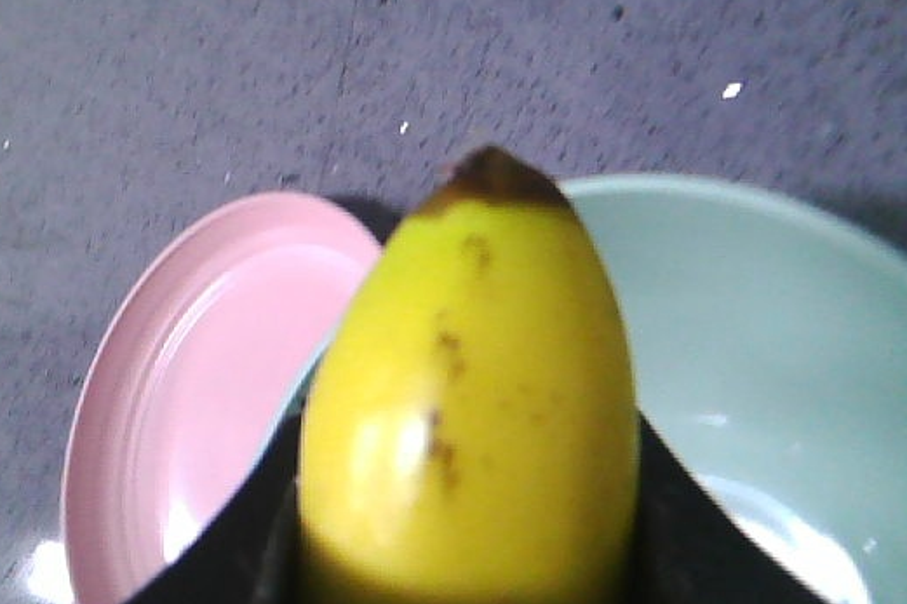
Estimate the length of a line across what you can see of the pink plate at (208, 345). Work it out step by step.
Real size ≈ 19.6 cm
Opposite edges: (71, 580), (301, 194)
Size in the image = √((301 − 71)² + (580 − 194)²) = 449 px
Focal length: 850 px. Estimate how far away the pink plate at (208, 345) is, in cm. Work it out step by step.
Depth = focal length × real size / size in the image = 850 × 19.6 / 449 = 37.1 cm
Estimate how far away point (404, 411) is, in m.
0.075
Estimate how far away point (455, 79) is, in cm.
37.0
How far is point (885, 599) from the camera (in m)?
0.197
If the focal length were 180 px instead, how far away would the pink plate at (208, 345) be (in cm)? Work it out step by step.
Depth = focal length × real size / size in the image = 180 × 19.6 / 449 = 7.9 cm
